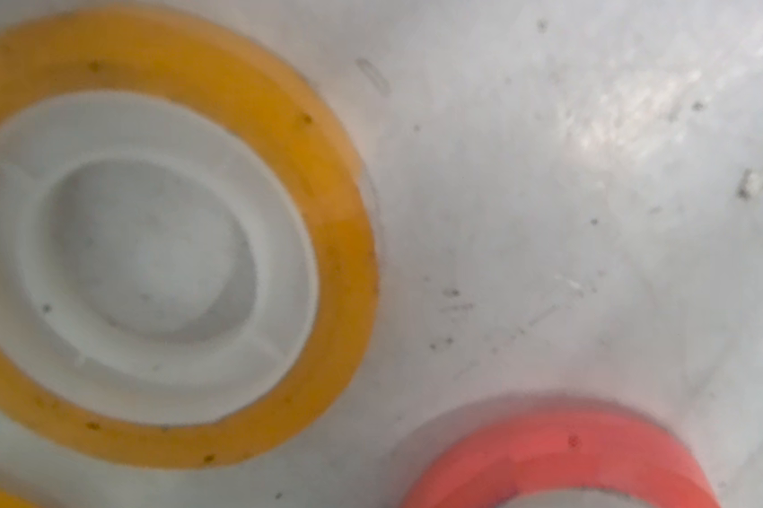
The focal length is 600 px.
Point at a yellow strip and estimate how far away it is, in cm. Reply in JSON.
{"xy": [134, 48], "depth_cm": 6.0}
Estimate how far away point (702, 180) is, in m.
0.073
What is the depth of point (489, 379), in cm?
8.4
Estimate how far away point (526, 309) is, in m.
0.079
